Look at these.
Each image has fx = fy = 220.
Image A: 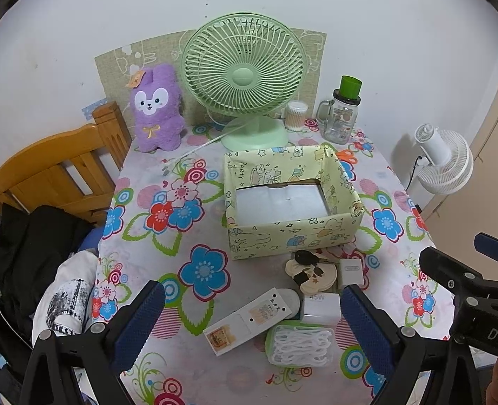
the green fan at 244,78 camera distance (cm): 31
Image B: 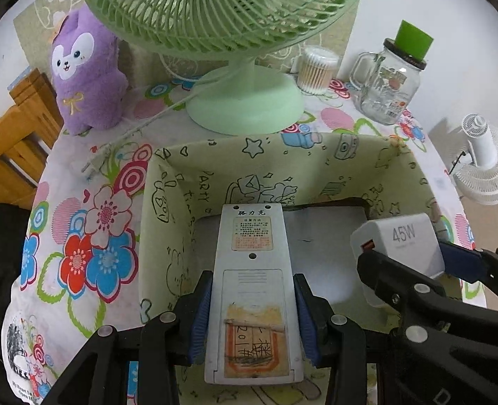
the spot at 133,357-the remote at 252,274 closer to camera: spot at 133,357
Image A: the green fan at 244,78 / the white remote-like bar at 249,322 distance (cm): 37
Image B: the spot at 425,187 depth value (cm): 12
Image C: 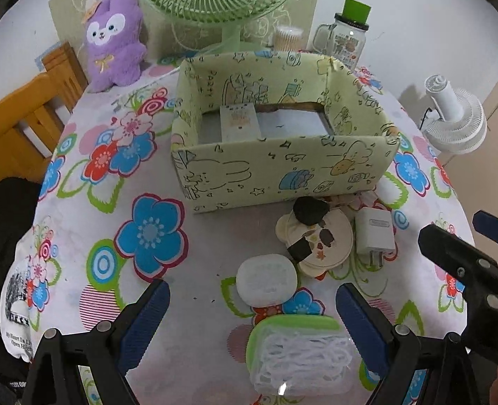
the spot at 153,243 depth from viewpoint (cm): 20
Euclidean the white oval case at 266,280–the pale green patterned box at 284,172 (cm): 9
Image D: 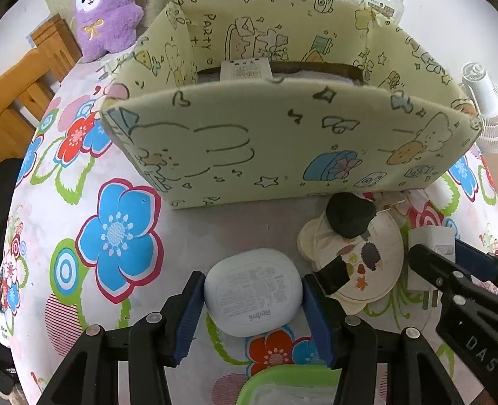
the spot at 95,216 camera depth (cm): 14
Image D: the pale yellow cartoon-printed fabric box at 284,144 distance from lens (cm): 8
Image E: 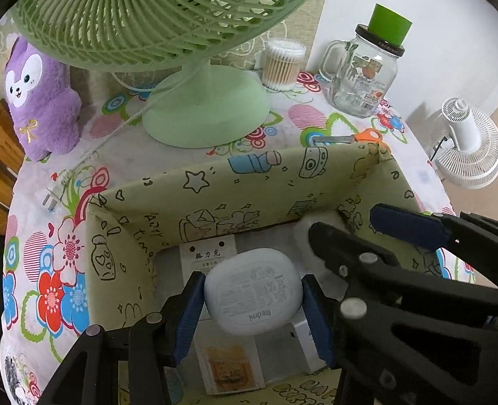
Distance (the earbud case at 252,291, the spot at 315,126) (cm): 24
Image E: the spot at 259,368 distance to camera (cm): 12
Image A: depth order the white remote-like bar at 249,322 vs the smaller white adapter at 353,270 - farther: smaller white adapter
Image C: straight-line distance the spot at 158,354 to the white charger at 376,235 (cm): 24
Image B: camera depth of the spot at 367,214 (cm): 20
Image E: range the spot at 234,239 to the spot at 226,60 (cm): 31
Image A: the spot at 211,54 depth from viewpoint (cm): 28
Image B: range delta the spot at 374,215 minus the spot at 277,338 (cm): 10
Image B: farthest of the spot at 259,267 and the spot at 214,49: spot at 214,49
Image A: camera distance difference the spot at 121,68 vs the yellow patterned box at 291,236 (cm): 11
